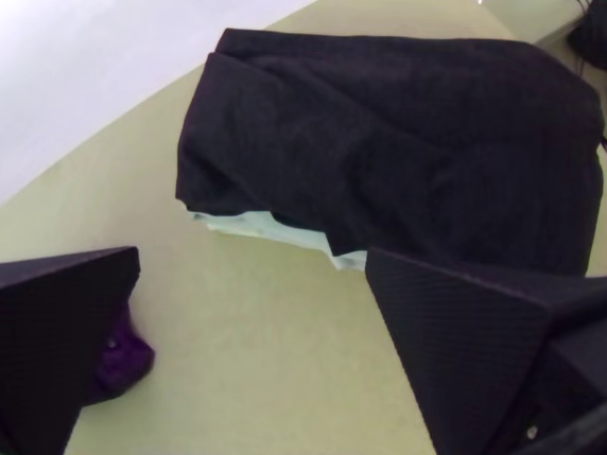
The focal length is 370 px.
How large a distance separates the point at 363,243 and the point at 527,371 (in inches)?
7.69

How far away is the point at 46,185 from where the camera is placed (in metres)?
0.439

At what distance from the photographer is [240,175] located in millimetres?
256

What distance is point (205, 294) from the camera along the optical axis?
0.350 metres

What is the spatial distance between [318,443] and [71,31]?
0.591 m

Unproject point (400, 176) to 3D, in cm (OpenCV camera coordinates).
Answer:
(5.8, -2.9, 21.2)

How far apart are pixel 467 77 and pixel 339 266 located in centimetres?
16.5

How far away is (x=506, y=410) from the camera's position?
5.3 centimetres

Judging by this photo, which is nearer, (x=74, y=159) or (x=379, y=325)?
(x=379, y=325)

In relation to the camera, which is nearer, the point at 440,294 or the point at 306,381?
the point at 440,294

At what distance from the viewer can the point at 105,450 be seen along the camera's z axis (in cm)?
33.0

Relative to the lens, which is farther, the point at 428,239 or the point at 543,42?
the point at 543,42

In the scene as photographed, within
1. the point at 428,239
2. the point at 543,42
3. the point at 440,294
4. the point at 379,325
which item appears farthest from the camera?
the point at 543,42

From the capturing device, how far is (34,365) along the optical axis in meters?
0.053

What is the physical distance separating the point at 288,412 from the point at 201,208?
0.664 feet

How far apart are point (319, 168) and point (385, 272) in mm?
135

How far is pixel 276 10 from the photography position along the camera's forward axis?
519 millimetres

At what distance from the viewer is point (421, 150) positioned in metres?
0.208

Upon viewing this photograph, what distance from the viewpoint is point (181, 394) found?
0.332 m

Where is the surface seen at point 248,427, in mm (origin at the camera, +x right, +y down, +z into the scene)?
(-45, 196, 311)

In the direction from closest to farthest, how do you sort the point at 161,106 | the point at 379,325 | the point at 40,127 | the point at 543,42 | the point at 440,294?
the point at 440,294 → the point at 379,325 → the point at 161,106 → the point at 40,127 → the point at 543,42

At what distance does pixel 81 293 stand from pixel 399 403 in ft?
0.963

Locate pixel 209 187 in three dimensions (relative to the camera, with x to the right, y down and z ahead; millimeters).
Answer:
(-74, -31, 279)
